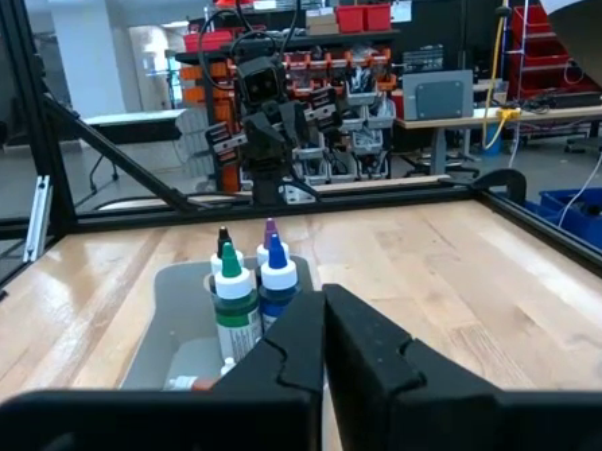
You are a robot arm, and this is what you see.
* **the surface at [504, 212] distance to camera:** 27.2 inches
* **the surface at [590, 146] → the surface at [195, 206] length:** 148.5 inches
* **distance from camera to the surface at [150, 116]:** 132.1 inches
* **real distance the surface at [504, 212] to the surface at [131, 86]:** 168.8 inches
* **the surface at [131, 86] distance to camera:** 167.1 inches
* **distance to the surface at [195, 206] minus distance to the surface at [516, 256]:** 7.5 inches
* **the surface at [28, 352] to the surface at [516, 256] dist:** 22.0 inches
